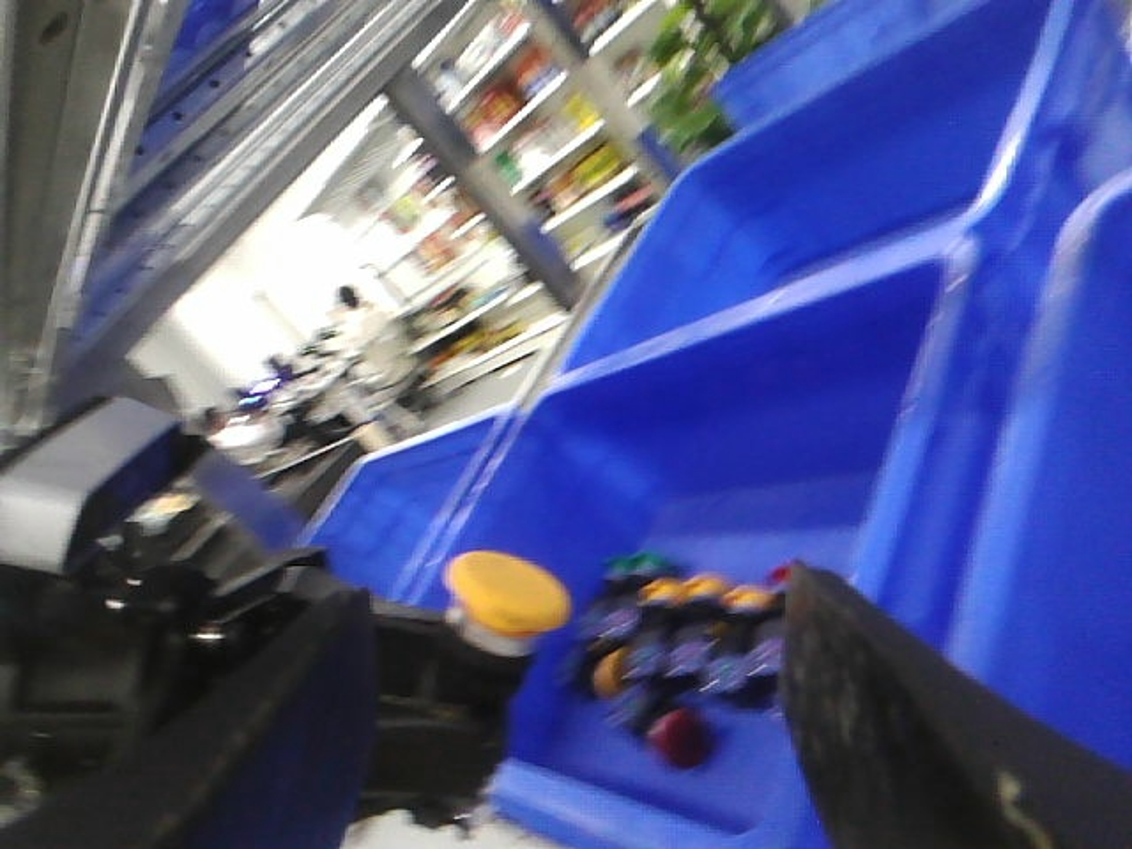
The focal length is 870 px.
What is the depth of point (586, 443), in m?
0.774
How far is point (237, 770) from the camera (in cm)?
7.4
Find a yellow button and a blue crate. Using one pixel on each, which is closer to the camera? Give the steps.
Yellow button: pixel (508, 593), depth ≈ 25.4 cm
Blue crate: pixel (1044, 635), depth ≈ 29.0 cm
Compare the depths: 25.4 < 29.0
Answer: yellow button
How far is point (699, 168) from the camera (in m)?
0.908
